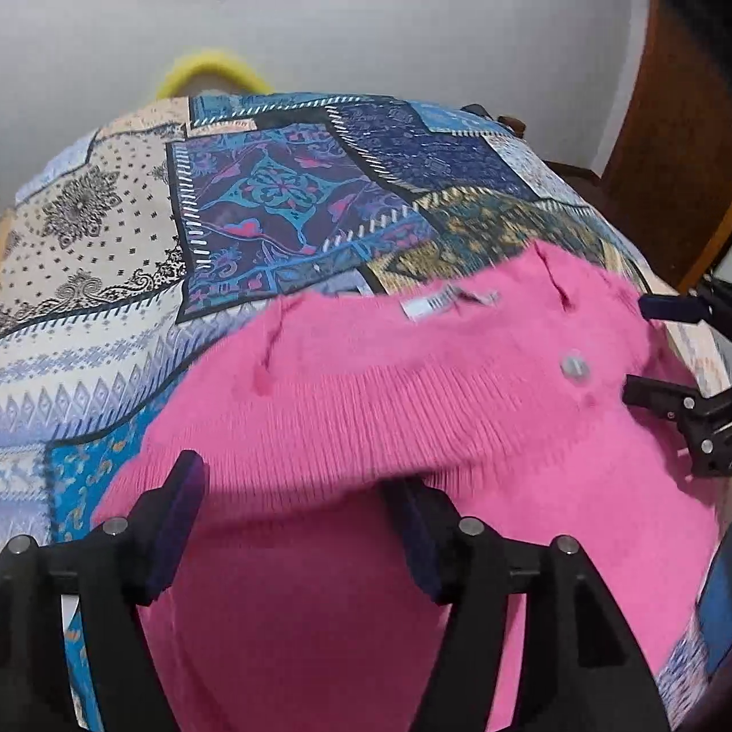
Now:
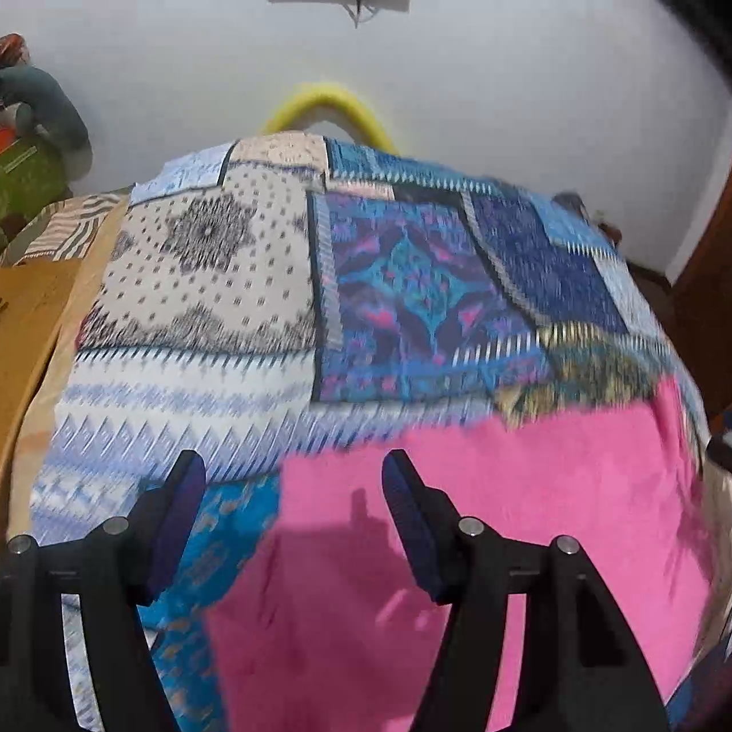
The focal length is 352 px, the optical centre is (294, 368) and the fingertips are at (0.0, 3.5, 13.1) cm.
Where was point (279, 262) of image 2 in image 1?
[144, 211]
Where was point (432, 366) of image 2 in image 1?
[300, 257]
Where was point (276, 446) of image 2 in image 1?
[152, 371]
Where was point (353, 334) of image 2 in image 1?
[220, 253]
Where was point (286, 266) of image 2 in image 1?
[150, 212]
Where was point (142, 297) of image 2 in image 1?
[30, 280]
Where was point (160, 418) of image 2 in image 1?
[54, 381]
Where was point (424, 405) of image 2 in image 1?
[292, 292]
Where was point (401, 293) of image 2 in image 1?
[262, 201]
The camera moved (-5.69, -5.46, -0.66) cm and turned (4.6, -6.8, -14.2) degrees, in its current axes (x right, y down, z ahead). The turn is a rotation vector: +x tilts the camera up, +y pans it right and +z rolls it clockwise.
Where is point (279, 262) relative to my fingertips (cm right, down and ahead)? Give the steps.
In image 1: (144, 211)
Lens distortion: too large to triangulate
Estimated depth ≈ 32.9 cm
Right of the camera ≈ -1.4 cm
Down from the camera ≈ -10.2 cm
Offset = (right, down, depth) - fingertips = (-1.4, -10.2, 32.9) - (0.0, 3.5, 13.1) = (-1.4, -13.7, 19.8) cm
If I closed now, would that point be between the fingertips? no
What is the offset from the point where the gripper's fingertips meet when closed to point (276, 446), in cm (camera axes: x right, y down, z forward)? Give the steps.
In image 1: (152, 371)
Lens distortion: too large to triangulate
Estimated depth ≈ 24.4 cm
Right of the camera = (x - centre x) × depth / focal length = (276 - 294) × 24.4 / 352 = -1.2 cm
Down from the camera = (y - centre y) × depth / focal length = (446 - 368) × 24.4 / 352 = 5.4 cm
Offset = (right, down, depth) - fingertips = (-1.2, 5.4, 24.4) - (0.0, 3.5, 13.1) = (-1.2, 1.9, 11.3) cm
If I closed now, would that point be between the fingertips? no
